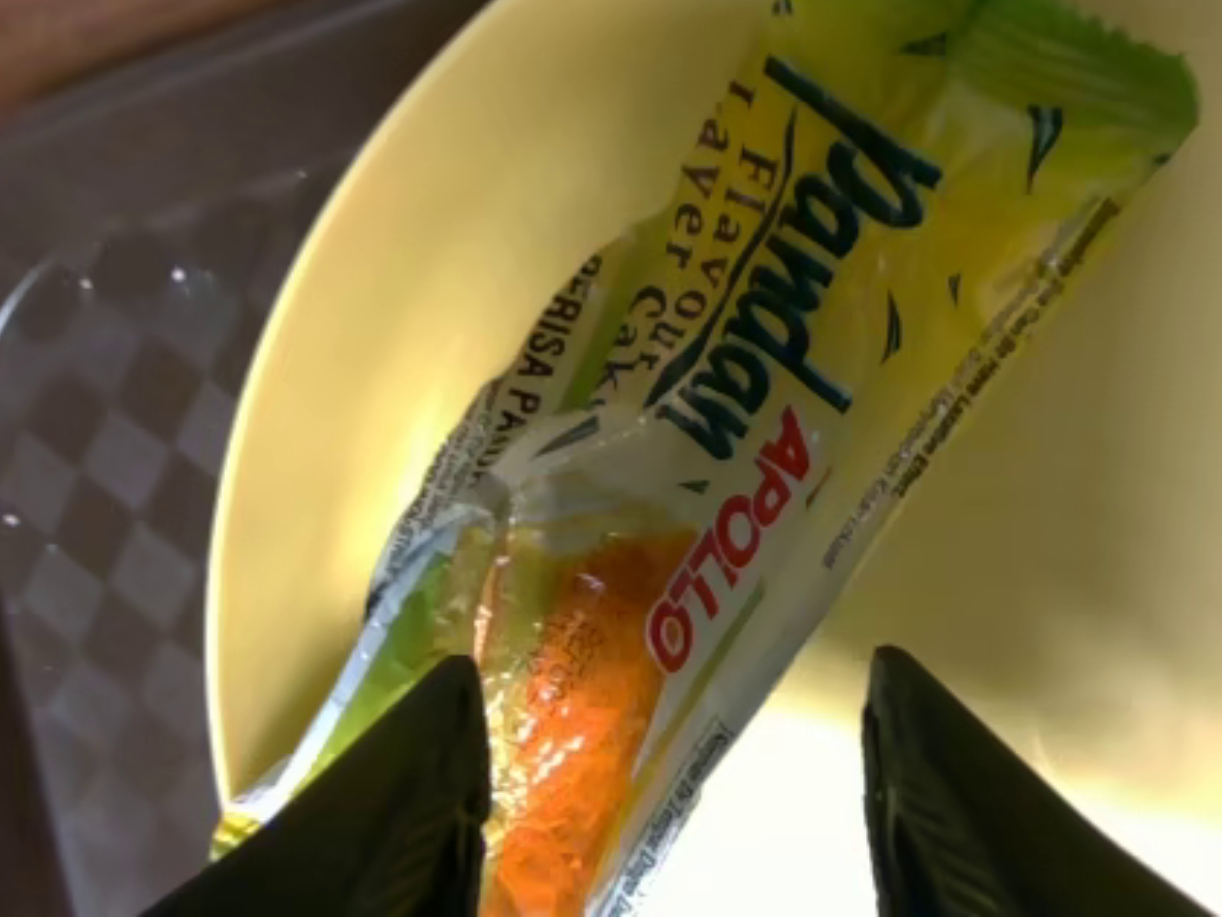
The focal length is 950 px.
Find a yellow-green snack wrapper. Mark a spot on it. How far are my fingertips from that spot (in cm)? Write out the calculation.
Where the fingertips would meet: at (655, 735), depth ≈ 9.5 cm
Yellow-green snack wrapper: at (941, 129), depth ≈ 9.2 cm
Forward = object depth - fingertip depth = 9.2 - 9.5 = -0.3 cm
Right of the fingertips ≈ 2.8 cm
Down from the fingertips ≈ -6.0 cm
Distance = sqrt(forward^2 + right^2 + down^2) = sqrt((-0.3)^2 + 2.8^2 + (-6.0)^2) = 6.6 cm
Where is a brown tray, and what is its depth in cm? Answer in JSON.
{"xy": [62, 278], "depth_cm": 14.1}
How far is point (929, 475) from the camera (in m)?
0.11
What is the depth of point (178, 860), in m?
0.14
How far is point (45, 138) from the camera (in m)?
0.13
